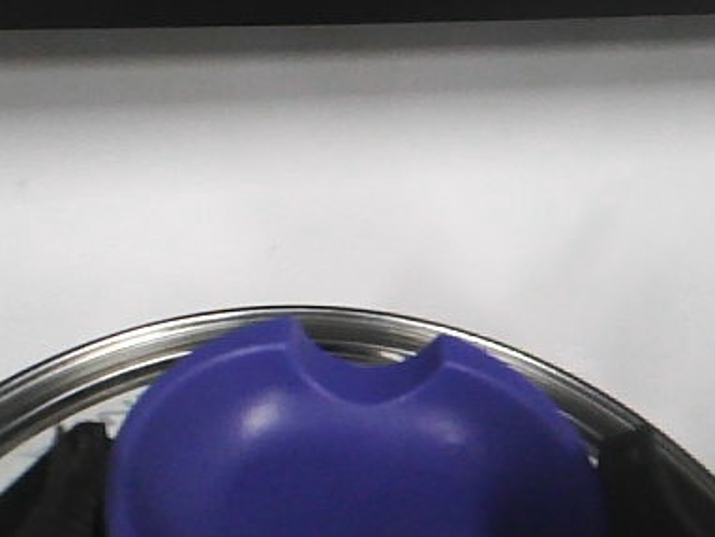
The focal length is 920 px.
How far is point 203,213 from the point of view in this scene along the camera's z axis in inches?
15.47

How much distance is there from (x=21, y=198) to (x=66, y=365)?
20.6 cm

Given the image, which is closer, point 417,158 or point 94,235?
point 94,235

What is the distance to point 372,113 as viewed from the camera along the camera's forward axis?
1.308 ft

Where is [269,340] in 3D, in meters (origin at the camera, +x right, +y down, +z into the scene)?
(-0.012, 0.010, 0.130)

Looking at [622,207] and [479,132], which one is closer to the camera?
[479,132]

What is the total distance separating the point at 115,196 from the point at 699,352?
1.079 ft

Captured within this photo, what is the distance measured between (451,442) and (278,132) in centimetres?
27.7

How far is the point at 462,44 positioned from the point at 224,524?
0.32 m

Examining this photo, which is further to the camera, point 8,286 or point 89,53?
point 8,286

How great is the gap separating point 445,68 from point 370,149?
48 millimetres

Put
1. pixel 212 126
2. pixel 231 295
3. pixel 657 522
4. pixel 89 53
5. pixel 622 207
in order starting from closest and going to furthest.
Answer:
pixel 657 522
pixel 89 53
pixel 212 126
pixel 231 295
pixel 622 207

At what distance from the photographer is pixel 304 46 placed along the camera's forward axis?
0.38 meters

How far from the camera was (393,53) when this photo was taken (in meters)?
0.39

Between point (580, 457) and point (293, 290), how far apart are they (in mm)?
309

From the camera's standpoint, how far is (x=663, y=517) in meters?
0.10

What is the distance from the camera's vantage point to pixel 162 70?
0.36m

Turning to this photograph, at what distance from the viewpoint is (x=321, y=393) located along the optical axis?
0.13 metres

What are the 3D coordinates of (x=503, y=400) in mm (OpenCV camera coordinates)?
(20, 18, 127)

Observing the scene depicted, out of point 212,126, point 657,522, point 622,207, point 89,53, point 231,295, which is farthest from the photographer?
point 622,207

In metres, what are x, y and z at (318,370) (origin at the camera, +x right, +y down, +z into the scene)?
(-0.006, 0.014, 0.132)

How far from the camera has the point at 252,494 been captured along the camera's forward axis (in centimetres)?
12.0

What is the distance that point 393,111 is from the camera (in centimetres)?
40.1
